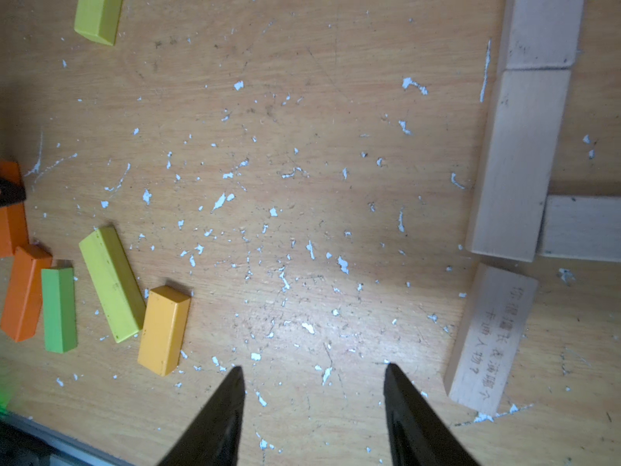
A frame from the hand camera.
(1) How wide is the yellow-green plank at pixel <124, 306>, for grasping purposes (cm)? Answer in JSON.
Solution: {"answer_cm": 3.3}
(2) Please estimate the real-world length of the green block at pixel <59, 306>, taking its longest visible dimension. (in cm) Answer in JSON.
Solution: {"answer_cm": 7.4}
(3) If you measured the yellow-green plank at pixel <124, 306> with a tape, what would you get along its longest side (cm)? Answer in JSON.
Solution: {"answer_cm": 8.9}
